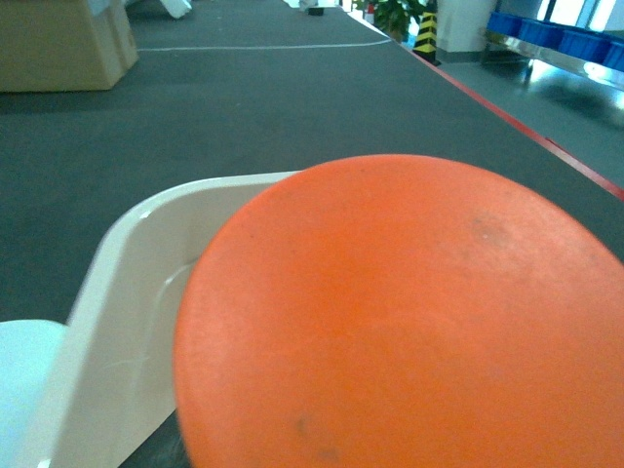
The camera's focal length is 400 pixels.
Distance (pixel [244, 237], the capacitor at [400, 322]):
34 millimetres.
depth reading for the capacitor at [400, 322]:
67 millimetres.
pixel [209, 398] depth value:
58 millimetres.
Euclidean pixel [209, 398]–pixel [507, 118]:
832 millimetres.
